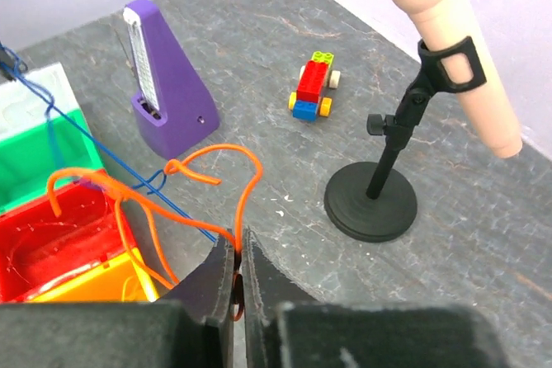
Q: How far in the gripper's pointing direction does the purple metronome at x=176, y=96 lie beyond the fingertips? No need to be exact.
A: About 0.32 m
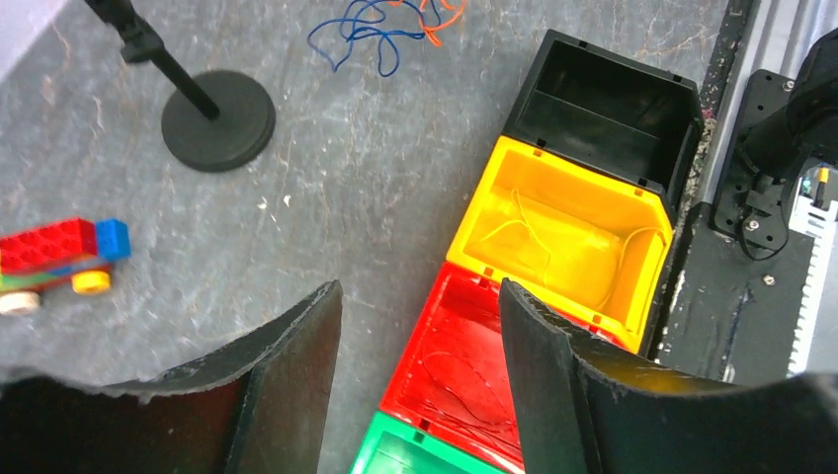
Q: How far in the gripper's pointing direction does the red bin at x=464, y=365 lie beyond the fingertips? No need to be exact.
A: About 0.08 m
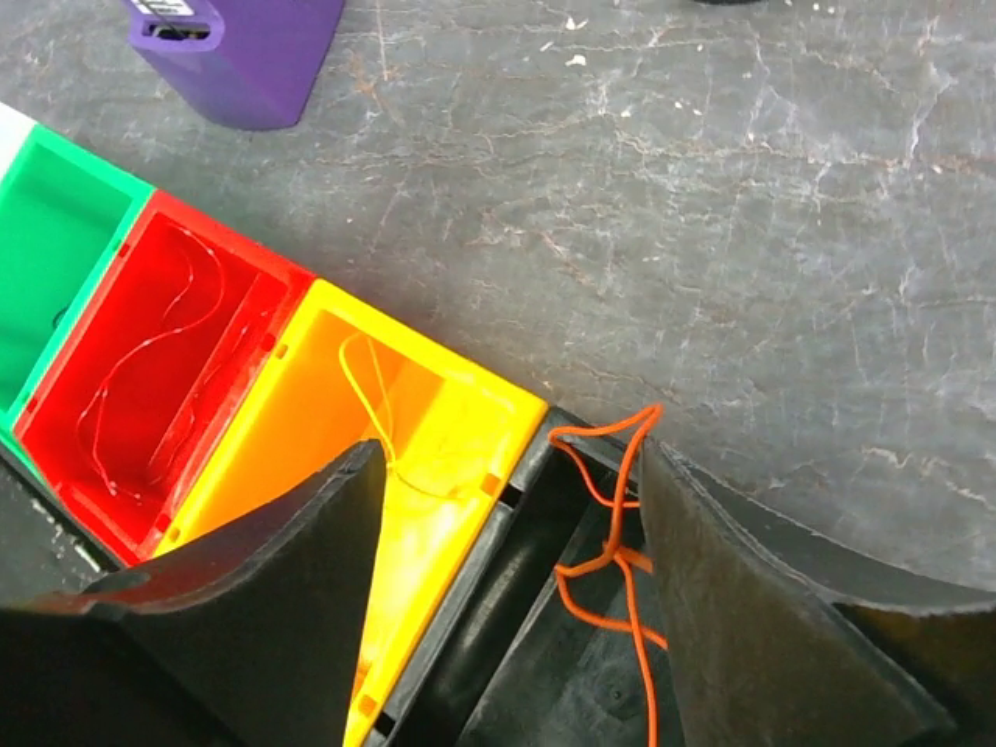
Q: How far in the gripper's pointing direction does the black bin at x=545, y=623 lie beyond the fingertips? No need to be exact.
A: About 0.02 m
